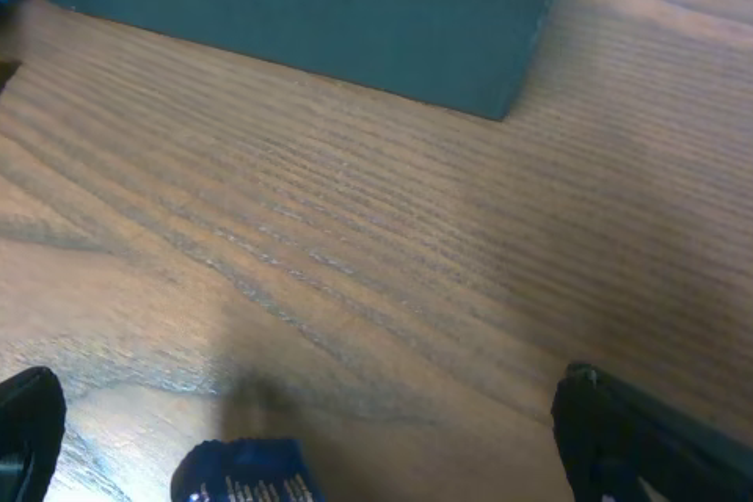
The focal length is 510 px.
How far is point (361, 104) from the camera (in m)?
0.193
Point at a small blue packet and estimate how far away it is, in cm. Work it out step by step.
Location: (254, 476)
Opposite edges: (176, 470), (306, 470)
Size in pixels = 306 - 176 = 130 px
Actual size ~ 3.1 cm
Depth = focal length * actual size / size in pixels = 510 * 3.1 / 130 = 12.2 cm
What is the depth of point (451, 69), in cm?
16.4
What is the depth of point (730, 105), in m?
0.183
